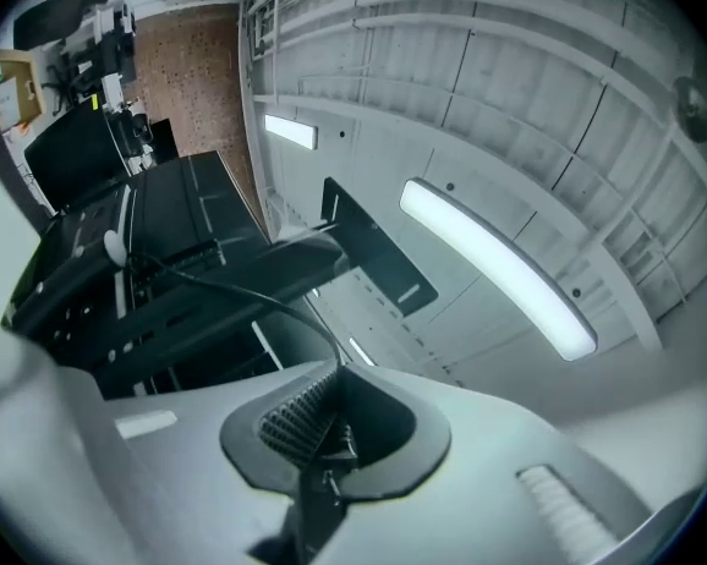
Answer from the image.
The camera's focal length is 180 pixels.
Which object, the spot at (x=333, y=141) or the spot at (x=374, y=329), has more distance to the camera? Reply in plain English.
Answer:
The spot at (x=374, y=329) is further.
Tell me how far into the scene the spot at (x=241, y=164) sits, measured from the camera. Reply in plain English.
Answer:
Around 263 cm.
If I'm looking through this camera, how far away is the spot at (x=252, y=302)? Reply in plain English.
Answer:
Depth: 16 cm.
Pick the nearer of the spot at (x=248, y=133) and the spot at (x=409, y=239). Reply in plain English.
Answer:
That's the spot at (x=409, y=239).
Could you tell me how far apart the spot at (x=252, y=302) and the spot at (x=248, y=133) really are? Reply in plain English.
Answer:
Around 367 cm, point to point.
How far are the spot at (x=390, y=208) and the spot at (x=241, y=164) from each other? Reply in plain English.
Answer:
300 cm or so.
